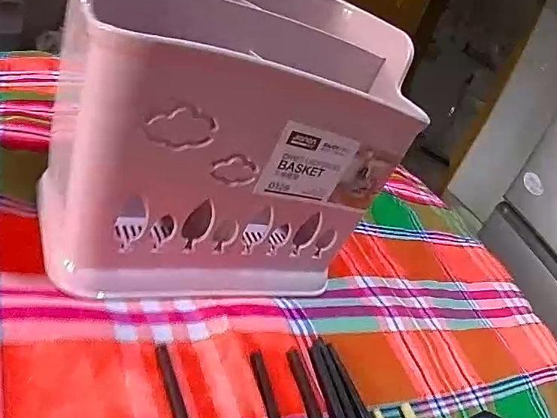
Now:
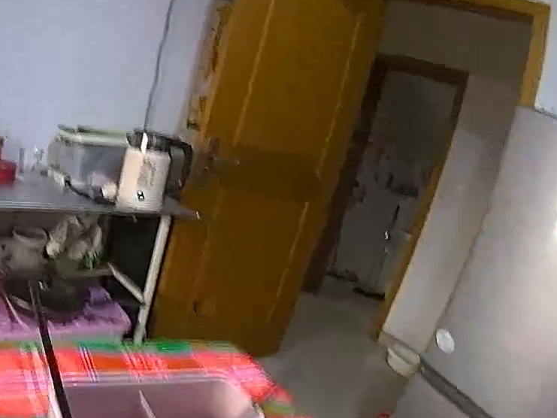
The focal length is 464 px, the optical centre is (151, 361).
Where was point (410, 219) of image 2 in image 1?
[484, 89]
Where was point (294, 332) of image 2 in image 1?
hidden
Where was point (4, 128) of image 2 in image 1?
out of view
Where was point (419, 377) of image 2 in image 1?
[502, 221]
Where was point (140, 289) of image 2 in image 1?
hidden
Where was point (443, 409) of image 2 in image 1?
[528, 259]
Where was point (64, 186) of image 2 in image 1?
out of view
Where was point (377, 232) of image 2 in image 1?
[449, 95]
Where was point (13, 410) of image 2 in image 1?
[31, 89]
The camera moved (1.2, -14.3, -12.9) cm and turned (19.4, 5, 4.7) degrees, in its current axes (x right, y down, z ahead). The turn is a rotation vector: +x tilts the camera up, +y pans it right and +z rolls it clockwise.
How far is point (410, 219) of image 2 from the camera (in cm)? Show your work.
Same point in image 1: (484, 89)
Lens distortion: too large to triangulate
Depth by eye ~ 350.7 cm
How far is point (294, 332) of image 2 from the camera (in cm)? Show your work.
Same point in image 1: hidden, so can't triangulate
Depth by eye ~ 271.5 cm
